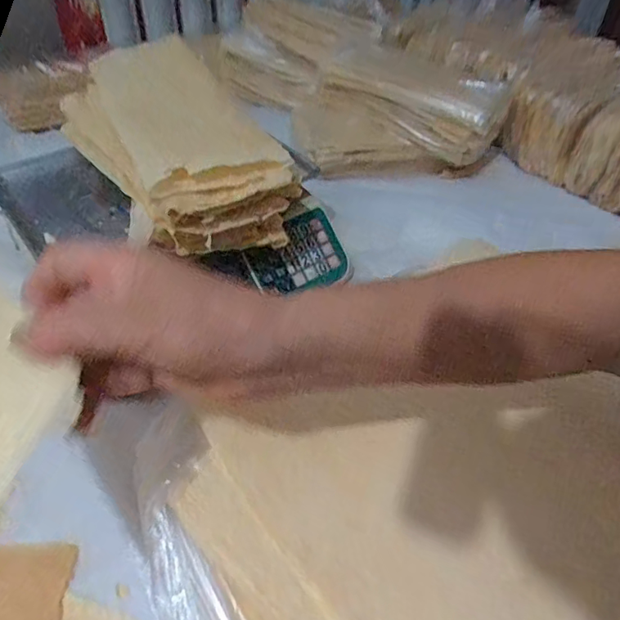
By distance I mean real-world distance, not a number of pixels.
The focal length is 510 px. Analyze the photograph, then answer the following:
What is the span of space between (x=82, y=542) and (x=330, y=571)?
23.7cm

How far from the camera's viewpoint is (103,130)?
1.801 ft

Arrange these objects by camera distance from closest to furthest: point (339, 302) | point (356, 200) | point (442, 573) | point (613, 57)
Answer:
1. point (339, 302)
2. point (442, 573)
3. point (356, 200)
4. point (613, 57)

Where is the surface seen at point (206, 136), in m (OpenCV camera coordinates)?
(-0.097, -0.163, 0.475)

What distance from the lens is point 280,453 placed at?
0.356 metres

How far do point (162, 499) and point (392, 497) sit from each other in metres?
0.155

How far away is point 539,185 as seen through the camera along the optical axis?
2.787ft

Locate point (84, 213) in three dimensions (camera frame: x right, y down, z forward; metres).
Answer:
(-0.259, -0.111, 0.582)

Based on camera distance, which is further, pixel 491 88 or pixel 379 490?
pixel 491 88

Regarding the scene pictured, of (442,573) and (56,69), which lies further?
(56,69)

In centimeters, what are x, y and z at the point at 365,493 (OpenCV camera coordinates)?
(3.8, 12.8, 35.2)

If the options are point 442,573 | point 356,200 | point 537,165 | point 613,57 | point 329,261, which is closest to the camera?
point 442,573

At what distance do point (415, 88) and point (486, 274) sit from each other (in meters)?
0.618

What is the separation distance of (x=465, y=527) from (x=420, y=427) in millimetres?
76

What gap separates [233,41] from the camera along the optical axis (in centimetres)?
99.5

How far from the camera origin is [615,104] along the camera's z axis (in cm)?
80.3

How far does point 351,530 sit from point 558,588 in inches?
5.43

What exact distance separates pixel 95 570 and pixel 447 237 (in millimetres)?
636

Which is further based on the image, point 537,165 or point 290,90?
point 290,90

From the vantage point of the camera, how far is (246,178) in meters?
0.465

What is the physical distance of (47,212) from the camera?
58.3 cm

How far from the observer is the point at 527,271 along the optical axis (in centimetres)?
28.4

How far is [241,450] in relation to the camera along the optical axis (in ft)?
1.151
